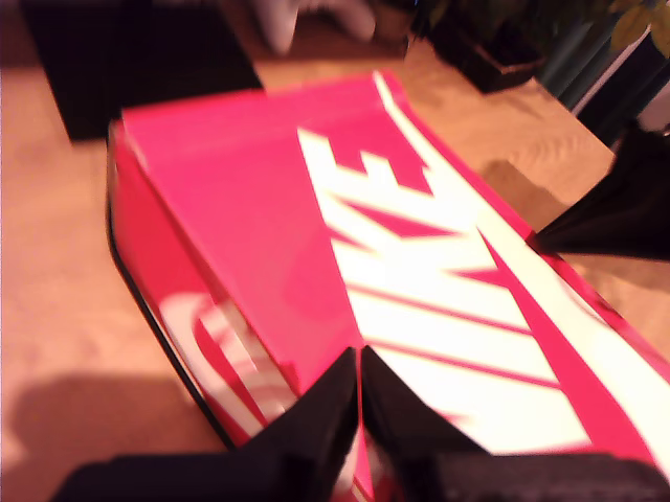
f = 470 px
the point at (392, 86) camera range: 0.364 meters.
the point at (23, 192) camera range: 0.335 meters.
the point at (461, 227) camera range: 0.307 meters.
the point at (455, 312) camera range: 0.263 meters.
